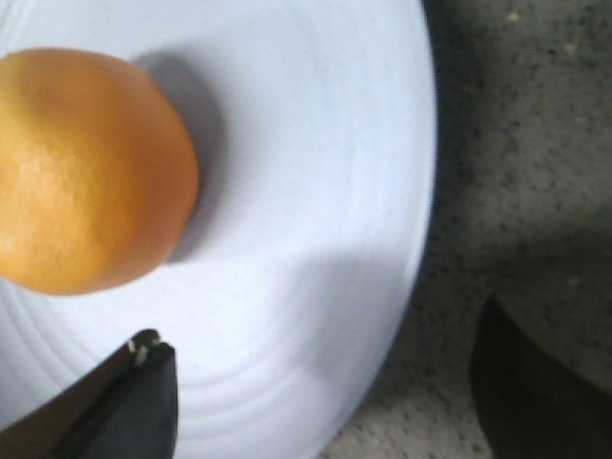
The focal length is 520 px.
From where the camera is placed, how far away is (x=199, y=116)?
18.7 cm

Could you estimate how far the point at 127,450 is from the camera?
0.092 m

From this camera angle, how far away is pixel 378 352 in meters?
0.125

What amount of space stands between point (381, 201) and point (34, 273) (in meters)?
0.099

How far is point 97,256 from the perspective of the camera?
5.68 inches

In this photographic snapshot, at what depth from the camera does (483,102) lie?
14.3cm

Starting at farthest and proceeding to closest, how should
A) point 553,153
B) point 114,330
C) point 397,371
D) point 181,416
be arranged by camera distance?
point 114,330 → point 181,416 → point 397,371 → point 553,153

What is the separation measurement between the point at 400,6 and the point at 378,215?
0.172 ft

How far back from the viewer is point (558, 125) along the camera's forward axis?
0.441 feet

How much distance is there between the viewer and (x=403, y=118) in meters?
0.131

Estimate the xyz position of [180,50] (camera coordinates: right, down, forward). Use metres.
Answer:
(-0.046, -0.065, 0.190)

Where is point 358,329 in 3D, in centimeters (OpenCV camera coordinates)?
(1.4, 2.7, 14.0)

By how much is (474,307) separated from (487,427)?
43 millimetres

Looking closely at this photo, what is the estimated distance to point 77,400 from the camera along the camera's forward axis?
0.084 metres

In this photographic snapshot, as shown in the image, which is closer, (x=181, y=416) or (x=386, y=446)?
(x=386, y=446)

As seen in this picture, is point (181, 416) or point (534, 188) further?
point (181, 416)

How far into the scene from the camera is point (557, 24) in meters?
0.134

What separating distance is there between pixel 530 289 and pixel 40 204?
5.13 inches

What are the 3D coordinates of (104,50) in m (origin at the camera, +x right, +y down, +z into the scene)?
(-0.080, -0.071, 0.207)

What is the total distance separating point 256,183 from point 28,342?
0.403 ft

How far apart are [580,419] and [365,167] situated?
89 millimetres

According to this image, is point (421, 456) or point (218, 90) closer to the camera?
point (421, 456)

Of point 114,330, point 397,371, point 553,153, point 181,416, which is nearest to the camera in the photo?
point 553,153
